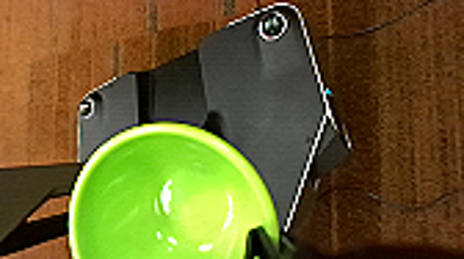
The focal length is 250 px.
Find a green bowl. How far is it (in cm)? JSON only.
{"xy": [172, 199], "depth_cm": 16.7}
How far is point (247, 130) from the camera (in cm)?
46.5
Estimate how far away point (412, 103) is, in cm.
63.0
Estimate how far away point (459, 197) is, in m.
0.583
